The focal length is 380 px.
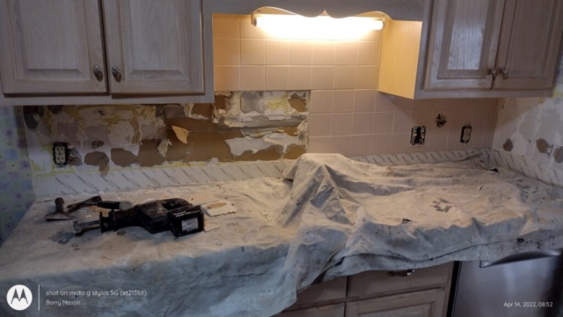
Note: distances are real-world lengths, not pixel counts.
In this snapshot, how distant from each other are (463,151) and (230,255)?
5.34 feet

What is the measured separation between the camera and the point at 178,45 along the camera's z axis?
1.41 meters

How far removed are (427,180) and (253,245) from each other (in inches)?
39.7

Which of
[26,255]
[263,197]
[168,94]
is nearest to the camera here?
[26,255]

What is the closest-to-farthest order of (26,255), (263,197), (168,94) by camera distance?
(26,255)
(168,94)
(263,197)

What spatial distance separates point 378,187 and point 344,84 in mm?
581

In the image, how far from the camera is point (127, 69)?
139 centimetres

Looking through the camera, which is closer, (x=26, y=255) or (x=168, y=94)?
(x=26, y=255)

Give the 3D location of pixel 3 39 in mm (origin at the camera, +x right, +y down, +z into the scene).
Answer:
(-941, -404, 1278)

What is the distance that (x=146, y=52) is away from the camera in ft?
4.57

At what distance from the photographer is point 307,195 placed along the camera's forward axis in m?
1.58

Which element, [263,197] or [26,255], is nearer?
[26,255]

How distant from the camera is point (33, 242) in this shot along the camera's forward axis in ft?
4.36

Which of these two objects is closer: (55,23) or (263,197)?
(55,23)

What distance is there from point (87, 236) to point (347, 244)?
95cm

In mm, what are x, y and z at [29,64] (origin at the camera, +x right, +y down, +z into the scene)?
(-880, -327, 1316)

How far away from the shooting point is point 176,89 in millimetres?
1456

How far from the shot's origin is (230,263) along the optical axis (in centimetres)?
131

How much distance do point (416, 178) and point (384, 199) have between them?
0.29 m

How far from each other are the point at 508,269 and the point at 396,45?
1.13 meters

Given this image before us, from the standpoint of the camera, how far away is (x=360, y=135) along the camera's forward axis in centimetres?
208

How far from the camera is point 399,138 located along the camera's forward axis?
2.14m

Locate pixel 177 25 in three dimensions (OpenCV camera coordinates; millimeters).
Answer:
(-385, -492, 1392)
